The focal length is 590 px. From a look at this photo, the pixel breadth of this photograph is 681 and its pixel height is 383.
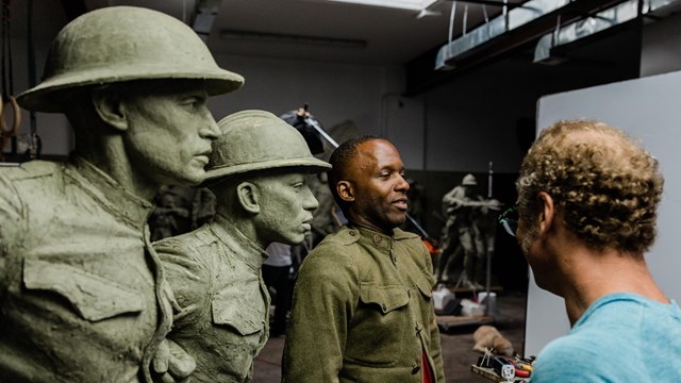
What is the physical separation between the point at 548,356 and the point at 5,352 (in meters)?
1.02

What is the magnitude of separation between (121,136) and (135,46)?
0.19 m

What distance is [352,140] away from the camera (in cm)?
232

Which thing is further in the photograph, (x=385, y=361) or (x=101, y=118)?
(x=385, y=361)

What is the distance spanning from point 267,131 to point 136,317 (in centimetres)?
74

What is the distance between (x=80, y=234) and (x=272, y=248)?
476cm

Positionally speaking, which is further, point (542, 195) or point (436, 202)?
point (436, 202)

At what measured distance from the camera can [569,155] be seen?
1176 millimetres

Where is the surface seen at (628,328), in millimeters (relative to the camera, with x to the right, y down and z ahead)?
(511, 243, 1049)

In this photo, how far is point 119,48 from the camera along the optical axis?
1.20 metres

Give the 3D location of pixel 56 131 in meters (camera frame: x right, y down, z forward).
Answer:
(-4.10, -0.87, 8.55)

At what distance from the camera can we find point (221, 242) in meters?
1.74

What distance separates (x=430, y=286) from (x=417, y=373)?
1.25 ft

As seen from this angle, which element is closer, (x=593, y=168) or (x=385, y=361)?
(x=593, y=168)

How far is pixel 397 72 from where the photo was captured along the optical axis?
10.2m

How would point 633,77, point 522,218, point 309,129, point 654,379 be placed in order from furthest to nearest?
point 633,77
point 309,129
point 522,218
point 654,379

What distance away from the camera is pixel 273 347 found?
601cm

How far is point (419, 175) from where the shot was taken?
1045 centimetres

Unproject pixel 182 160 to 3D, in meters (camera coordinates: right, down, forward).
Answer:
(-0.35, -0.07, 1.29)

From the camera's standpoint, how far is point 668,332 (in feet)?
3.51

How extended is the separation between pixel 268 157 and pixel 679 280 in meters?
3.00

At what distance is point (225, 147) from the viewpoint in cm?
175

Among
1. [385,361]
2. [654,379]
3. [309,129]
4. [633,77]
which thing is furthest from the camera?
[633,77]
